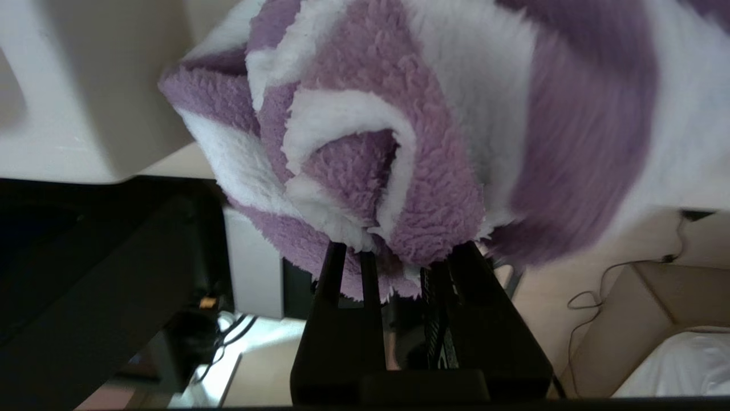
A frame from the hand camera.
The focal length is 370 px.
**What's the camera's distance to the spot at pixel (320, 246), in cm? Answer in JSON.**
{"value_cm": 12.8}

